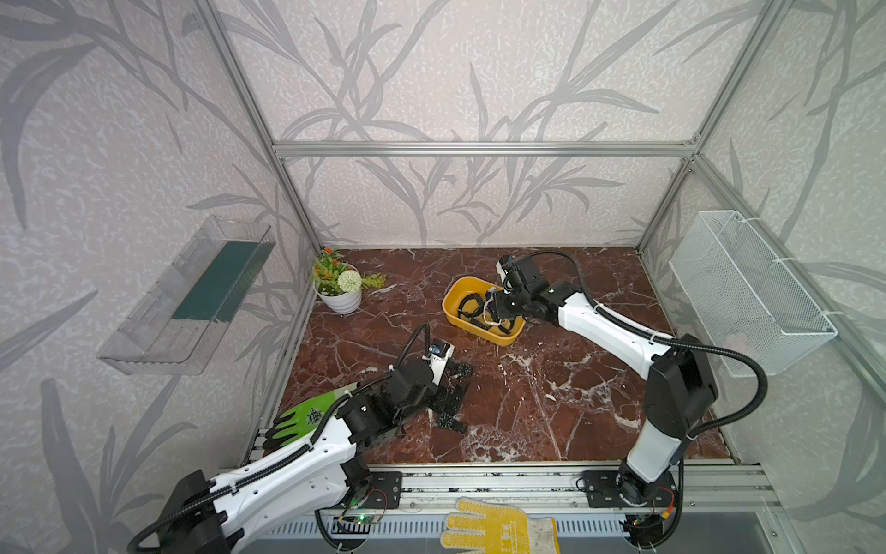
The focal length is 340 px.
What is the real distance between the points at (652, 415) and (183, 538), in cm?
64.9
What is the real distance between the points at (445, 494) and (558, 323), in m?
0.47
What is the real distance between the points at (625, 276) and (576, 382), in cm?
44.4
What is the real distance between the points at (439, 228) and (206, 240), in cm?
67.3
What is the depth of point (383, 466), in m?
0.80
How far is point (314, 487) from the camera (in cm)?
58.2
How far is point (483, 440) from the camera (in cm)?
82.1
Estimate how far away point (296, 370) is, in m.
0.94
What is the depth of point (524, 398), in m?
0.89
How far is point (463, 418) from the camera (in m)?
0.85
